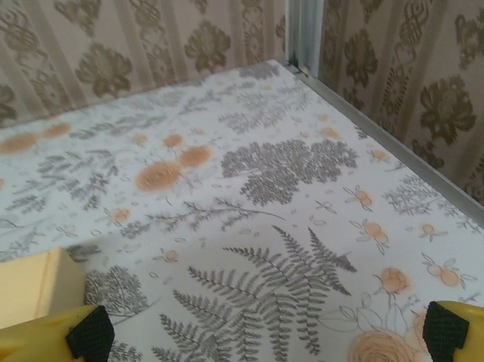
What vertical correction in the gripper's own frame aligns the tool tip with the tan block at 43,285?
down: 5.1 centimeters
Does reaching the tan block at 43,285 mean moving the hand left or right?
left
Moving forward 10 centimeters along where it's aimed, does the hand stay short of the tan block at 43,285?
no
